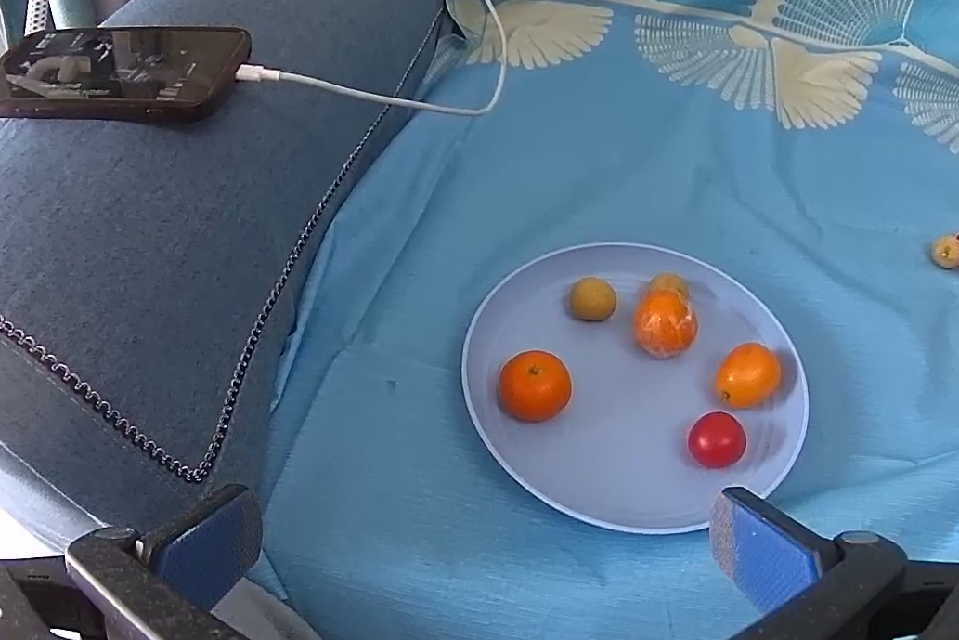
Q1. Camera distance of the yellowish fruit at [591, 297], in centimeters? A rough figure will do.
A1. 40 cm

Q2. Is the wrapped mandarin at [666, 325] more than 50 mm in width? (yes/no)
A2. no

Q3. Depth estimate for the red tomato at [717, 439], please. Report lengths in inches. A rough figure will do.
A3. 13 in

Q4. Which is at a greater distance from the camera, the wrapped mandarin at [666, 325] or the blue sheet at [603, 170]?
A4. the blue sheet

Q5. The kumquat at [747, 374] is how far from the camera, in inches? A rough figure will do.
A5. 14 in

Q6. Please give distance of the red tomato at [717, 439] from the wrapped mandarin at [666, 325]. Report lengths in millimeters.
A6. 72 mm

